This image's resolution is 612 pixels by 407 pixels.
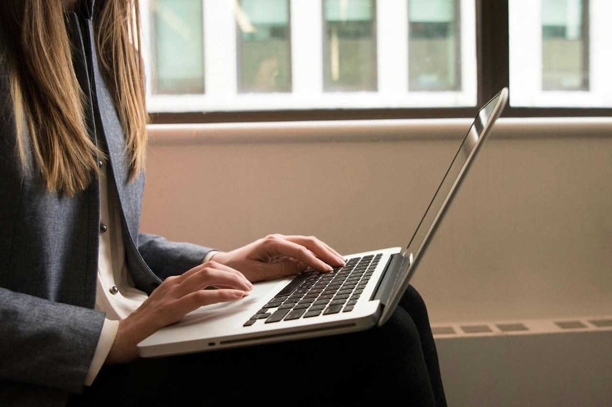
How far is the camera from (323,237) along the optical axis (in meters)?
1.36

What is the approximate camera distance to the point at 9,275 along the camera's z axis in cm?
62

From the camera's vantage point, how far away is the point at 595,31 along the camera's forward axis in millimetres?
1511

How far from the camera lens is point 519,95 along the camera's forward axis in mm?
1474

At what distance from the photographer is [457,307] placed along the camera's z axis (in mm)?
1380

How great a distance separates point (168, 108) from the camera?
4.66 feet

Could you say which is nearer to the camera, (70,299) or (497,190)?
(70,299)

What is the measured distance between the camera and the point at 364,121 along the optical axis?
136 centimetres

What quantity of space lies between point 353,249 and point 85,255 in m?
0.80

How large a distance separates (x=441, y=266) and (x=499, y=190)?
9.8 inches

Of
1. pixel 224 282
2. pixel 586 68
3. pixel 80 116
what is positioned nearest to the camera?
pixel 224 282

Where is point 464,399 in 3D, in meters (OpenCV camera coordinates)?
(0.39, 0.48, 1.27)

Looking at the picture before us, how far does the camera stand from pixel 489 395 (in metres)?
1.27

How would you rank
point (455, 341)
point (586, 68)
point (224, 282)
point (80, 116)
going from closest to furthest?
1. point (224, 282)
2. point (80, 116)
3. point (455, 341)
4. point (586, 68)

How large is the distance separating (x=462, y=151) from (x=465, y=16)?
0.73 metres

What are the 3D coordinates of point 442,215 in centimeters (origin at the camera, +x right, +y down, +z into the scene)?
(13, 1, 50)

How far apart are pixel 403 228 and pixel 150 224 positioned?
0.65 m

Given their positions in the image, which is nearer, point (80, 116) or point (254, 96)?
point (80, 116)

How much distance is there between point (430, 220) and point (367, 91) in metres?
0.60

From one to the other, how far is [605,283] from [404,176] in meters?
0.62

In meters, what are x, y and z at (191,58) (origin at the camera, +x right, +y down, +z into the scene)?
(-0.32, -0.41, 1.46)

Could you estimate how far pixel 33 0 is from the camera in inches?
26.7
